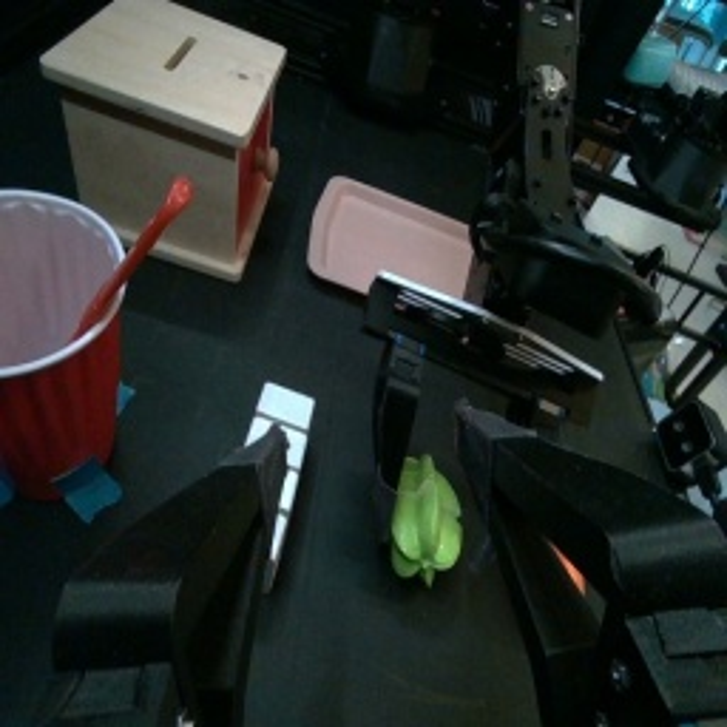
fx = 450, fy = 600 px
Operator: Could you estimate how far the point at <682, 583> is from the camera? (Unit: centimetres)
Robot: Roughly 7.2 cm.
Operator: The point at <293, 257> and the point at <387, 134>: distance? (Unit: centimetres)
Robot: About 25.6 cm apart.
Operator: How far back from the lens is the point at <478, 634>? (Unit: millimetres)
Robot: The camera is 289 mm from the point at <478, 634>.
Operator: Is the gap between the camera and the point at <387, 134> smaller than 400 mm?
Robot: no
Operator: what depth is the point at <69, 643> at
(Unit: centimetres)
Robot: It's 6.8 cm away.
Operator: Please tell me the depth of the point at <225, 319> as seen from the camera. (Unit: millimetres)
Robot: Roughly 371 mm from the viewpoint.
